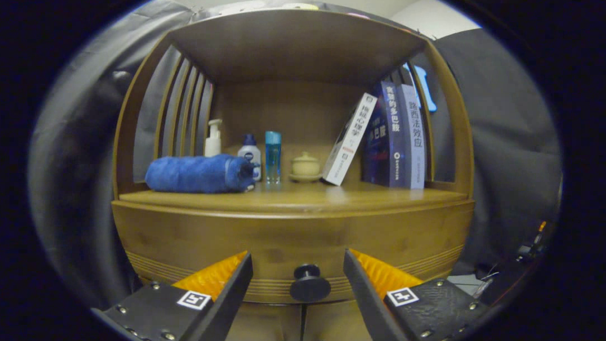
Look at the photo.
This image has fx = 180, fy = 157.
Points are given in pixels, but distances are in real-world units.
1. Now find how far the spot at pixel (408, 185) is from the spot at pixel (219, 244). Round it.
34 cm
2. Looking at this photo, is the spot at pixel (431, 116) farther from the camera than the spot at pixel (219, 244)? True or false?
true
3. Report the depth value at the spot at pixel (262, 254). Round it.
16 cm
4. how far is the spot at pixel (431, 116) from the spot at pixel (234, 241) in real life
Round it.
90 cm
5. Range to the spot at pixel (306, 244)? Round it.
17 cm
